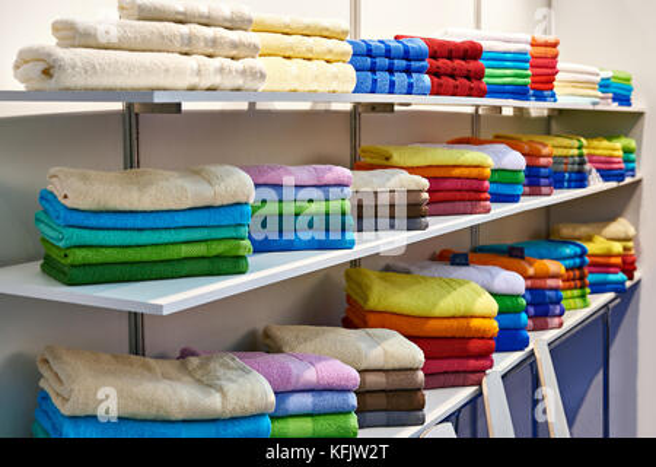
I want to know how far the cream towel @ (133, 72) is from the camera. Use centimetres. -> 186.8cm
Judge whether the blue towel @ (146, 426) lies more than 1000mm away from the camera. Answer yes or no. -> Yes
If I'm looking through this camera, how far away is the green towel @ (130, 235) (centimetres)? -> 191.9cm
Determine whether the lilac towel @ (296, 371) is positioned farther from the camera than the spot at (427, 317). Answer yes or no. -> No
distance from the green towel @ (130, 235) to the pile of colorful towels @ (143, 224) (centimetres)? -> 2.6cm
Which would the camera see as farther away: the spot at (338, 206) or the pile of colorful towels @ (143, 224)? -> The spot at (338, 206)
